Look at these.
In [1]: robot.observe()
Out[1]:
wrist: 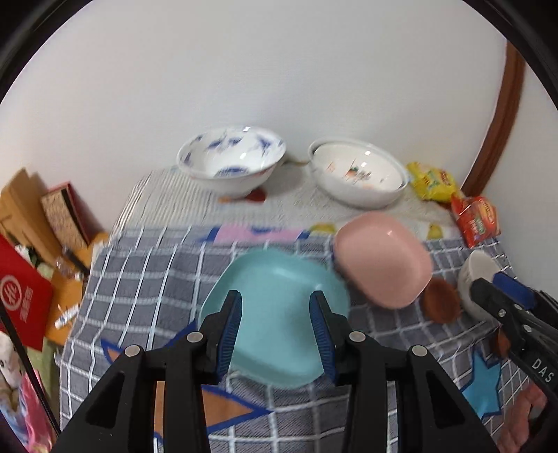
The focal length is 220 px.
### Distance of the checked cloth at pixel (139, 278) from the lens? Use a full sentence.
From the lens, the checked cloth at pixel (139, 278) is about 244 mm away.

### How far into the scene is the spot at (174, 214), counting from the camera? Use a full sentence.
Relative to the camera, the spot at (174, 214) sits at a depth of 334 mm.

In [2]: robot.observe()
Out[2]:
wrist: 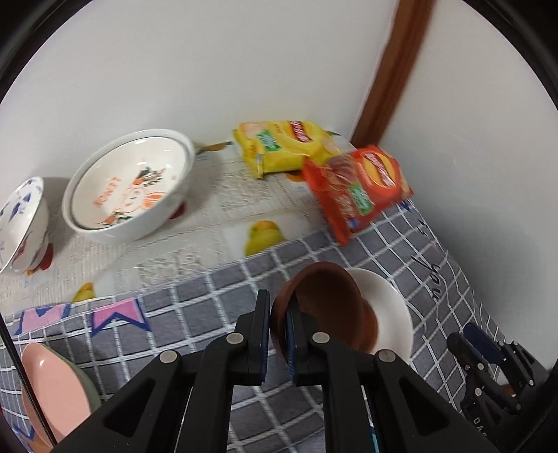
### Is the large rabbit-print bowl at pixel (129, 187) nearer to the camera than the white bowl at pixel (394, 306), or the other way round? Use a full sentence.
In this photo, of the white bowl at pixel (394, 306) and the large rabbit-print bowl at pixel (129, 187), the one closer to the camera is the white bowl.

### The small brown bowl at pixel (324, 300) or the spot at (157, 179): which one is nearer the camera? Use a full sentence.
Checking the small brown bowl at pixel (324, 300) against the spot at (157, 179), the one with less depth is the small brown bowl at pixel (324, 300).

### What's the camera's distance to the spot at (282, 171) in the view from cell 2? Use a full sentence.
The spot at (282, 171) in the view from cell 2 has a depth from the camera of 340 mm.

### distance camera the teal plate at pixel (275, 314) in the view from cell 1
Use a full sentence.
The teal plate at pixel (275, 314) in the view from cell 1 appears at a camera distance of 229 mm.

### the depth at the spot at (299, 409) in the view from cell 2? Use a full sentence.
The spot at (299, 409) in the view from cell 2 lies at roughly 163 mm from the camera.

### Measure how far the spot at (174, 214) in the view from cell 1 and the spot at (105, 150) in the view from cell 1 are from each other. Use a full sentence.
The real-world distance between the spot at (174, 214) in the view from cell 1 and the spot at (105, 150) in the view from cell 1 is approximately 295 mm.

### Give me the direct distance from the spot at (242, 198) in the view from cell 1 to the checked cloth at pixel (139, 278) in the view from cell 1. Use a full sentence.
A straight line from the spot at (242, 198) in the view from cell 1 to the checked cloth at pixel (139, 278) in the view from cell 1 would be 214 mm long.

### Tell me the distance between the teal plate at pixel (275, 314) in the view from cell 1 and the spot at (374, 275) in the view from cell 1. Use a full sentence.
The teal plate at pixel (275, 314) in the view from cell 1 and the spot at (374, 275) in the view from cell 1 sit about 145 mm from each other.

